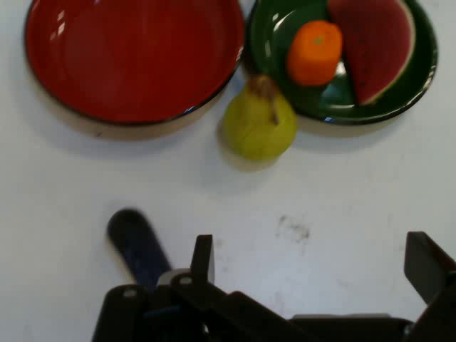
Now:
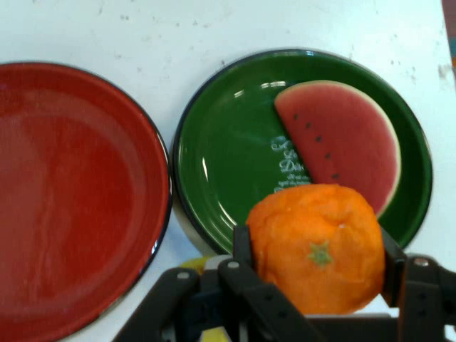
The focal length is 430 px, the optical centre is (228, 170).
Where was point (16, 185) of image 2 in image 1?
[134, 30]
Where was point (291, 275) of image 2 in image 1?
out of view
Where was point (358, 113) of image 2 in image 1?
[388, 9]
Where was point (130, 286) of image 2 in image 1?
[208, 97]
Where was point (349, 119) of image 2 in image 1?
[381, 13]
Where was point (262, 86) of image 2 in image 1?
out of view
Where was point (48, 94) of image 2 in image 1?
out of view
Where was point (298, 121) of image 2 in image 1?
[343, 16]
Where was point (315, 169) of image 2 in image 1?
[350, 51]
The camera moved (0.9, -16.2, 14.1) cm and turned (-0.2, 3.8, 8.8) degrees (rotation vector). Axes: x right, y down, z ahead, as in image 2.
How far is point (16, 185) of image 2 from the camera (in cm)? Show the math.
Same point in image 1: (134, 30)
Lens distortion: small
Without the rotation = (134, 30) rotated by (0.2, -3.8, -8.8) degrees = (83, 44)
Disparity in y = 44 − 185 = -141 px
Pixels from centre = 44 − 170 = -126 px
Depth = (focal length × move down − pixels from centre × move ahead) / disparity = (430 × (-16.2) − (-126) × 14.1) / (-141) = (-6966 − (-1776.6)) / (-141) = -5189.4 / (-141) = 36.8 cm
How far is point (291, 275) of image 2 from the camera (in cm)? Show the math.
Same point in image 1: out of view, so can't triangulate
Depth by eye ≈ 15.1 cm
